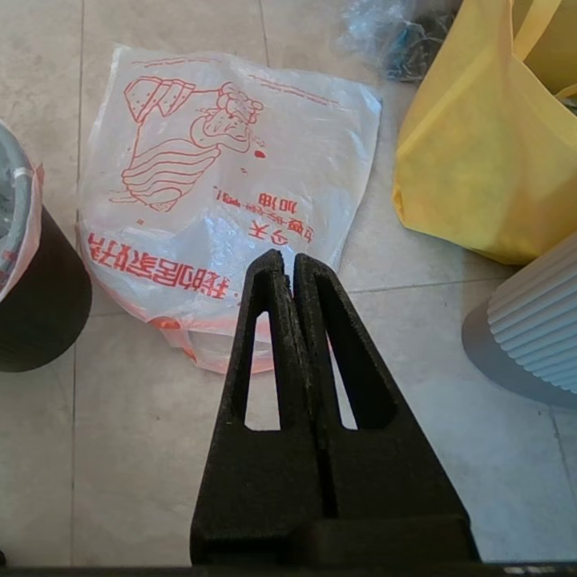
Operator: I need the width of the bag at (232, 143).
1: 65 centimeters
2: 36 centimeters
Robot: 2
